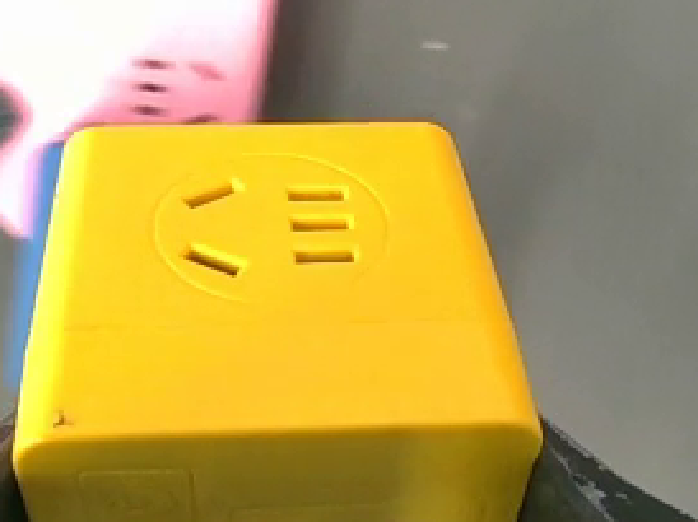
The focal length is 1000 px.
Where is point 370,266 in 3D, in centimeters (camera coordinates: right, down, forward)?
(0.3, 0.1, 12.8)

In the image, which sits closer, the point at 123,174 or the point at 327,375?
the point at 327,375

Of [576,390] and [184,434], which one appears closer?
[184,434]

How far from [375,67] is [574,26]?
58 millimetres

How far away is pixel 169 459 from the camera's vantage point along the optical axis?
10.8 centimetres

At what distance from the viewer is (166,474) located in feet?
0.360

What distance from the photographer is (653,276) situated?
261mm

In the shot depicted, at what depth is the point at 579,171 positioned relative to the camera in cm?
26.7

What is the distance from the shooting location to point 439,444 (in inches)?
4.39

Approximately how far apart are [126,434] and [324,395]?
2.2 cm

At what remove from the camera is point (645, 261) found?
0.262 metres

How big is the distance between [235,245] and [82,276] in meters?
0.020

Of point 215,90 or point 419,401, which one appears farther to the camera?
point 215,90

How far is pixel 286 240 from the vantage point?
0.131 meters

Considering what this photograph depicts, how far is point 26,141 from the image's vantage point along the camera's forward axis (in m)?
0.271

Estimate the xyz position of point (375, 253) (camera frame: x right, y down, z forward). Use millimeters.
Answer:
(3, -1, 131)

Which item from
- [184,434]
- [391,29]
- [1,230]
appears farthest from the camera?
[1,230]

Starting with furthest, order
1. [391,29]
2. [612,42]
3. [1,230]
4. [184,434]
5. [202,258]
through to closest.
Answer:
[1,230] > [391,29] > [612,42] > [202,258] > [184,434]

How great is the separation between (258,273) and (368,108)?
6.83 inches

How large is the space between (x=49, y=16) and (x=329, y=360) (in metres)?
0.188

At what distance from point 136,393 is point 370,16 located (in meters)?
0.202

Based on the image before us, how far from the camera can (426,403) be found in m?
0.112

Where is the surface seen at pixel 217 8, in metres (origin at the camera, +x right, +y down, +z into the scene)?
(-0.036, -0.069, 0.276)
